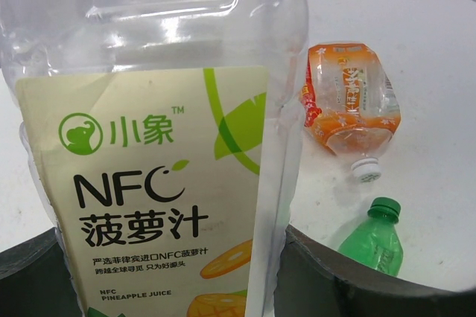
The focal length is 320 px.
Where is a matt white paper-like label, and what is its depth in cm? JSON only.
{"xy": [144, 138], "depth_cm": 7.2}
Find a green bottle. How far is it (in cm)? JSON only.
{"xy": [371, 245], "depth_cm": 33.6}
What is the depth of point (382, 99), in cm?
41.8
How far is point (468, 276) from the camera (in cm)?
36.3
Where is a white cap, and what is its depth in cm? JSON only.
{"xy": [366, 169], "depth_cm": 38.0}
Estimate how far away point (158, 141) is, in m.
0.072
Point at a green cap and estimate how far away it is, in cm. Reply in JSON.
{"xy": [386, 206], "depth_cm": 36.3}
